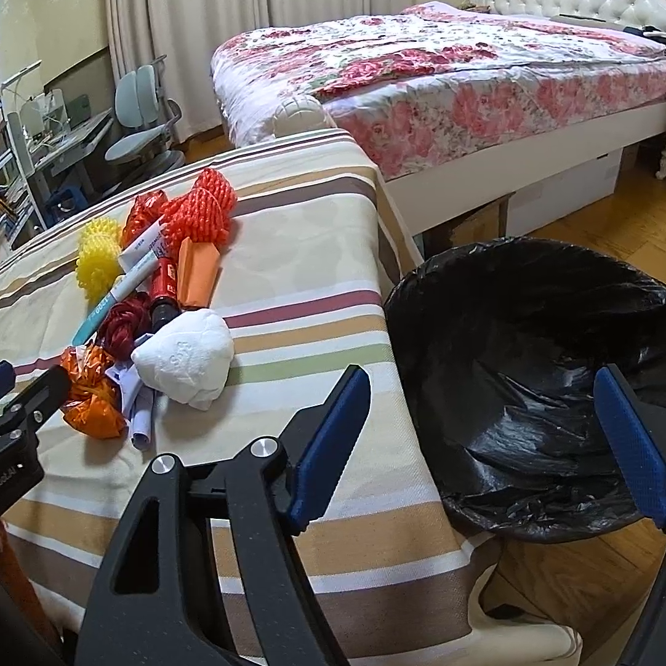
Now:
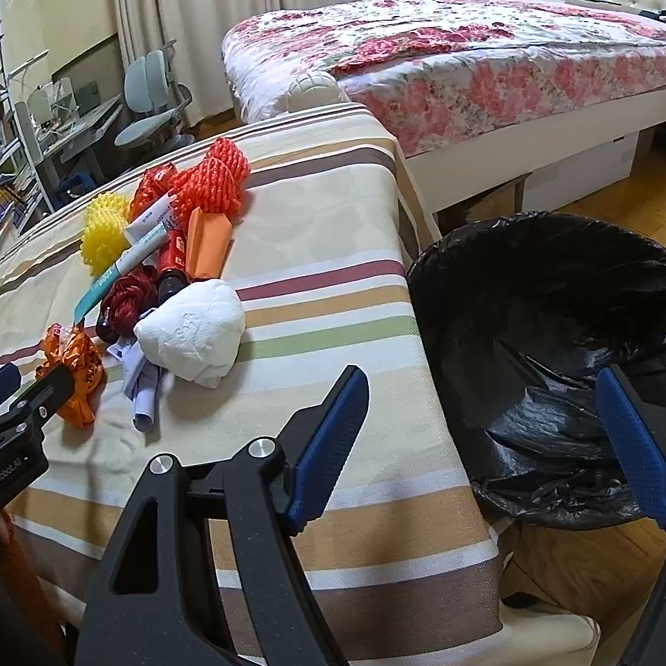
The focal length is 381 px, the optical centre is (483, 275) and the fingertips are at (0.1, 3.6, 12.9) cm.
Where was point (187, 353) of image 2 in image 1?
[181, 379]
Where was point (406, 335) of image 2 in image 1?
[382, 362]
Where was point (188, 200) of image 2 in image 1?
[178, 230]
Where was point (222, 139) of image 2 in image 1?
[210, 168]
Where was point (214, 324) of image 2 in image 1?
[205, 352]
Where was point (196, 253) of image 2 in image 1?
[187, 281]
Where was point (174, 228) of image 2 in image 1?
[165, 255]
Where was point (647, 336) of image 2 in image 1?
[623, 356]
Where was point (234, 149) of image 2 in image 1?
[221, 180]
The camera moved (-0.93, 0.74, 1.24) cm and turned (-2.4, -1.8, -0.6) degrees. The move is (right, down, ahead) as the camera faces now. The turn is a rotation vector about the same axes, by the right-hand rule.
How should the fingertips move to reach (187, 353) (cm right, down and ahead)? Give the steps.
In image 1: (181, 379)
Lens distortion: too large to triangulate
Depth by eye ~ 12.5 cm
Right of the camera ~ -12.8 cm
Down from the camera ~ 3.4 cm
Offset = (right, down, depth) - fingertips = (-12.8, 3.4, 12.5) - (0.1, 3.6, 12.9) = (-12.9, -0.2, -0.4) cm
If I closed now, would that point be between the fingertips? no
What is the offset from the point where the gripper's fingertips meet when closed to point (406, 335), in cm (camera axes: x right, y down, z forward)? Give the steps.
In image 1: (382, 362)
Lens distortion: too large to triangulate
Depth by eye ~ 17.6 cm
Right of the camera = (x - centre x) * depth / focal length = (406 - 483) * 17.6 / 381 = -3.6 cm
Down from the camera = (y - centre y) * depth / focal length = (335 - 275) * 17.6 / 381 = 2.8 cm
Offset = (right, down, depth) - fingertips = (-3.6, 2.8, 17.6) - (0.1, 3.6, 12.9) = (-3.7, -0.8, 4.7) cm
If I closed now, would that point be between the fingertips? no
